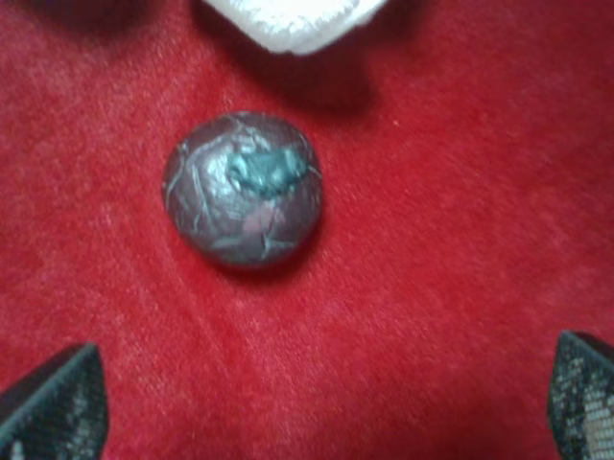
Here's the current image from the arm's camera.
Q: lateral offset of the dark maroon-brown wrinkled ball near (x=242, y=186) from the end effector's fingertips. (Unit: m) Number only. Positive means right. -0.026
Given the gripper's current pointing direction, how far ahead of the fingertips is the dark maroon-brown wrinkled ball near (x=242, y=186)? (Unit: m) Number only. 0.090
